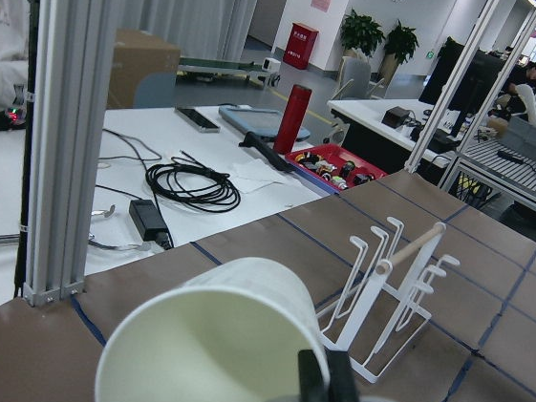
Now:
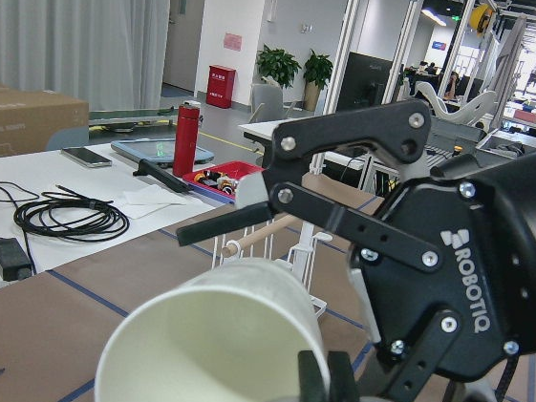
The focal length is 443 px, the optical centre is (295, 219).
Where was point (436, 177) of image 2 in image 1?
moved
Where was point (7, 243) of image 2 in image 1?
[145, 204]
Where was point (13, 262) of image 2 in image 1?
[153, 224]
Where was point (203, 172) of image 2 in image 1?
[304, 153]
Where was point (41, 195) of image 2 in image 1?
[165, 157]
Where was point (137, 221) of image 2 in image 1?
[246, 196]
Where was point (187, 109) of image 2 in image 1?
[300, 89]
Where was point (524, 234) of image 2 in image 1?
moved
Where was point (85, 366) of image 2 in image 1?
hidden
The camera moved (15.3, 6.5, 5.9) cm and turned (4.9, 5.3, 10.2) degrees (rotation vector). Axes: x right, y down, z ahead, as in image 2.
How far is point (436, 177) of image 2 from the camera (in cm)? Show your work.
Same point in image 1: it moved, so can't triangulate
Depth: about 17.7 cm
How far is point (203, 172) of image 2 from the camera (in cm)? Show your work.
Same point in image 1: (304, 153)
Lens distortion: small
Corrected for the turn = (304, 153) rotated by (-4.9, -5.3, -10.2) degrees = (255, 194)
Disparity in x = 255 - 203 = 52 px
Pixels from centre = 255 - 295 = -40 px
Depth = (focal length * move right - pixels from centre * move ahead) / disparity = (443 * 15.3 - (-40) * 5.9) / 52 = (6777.9 - (-236)) / 52 = 7013.9 / 52 = 134.9 cm
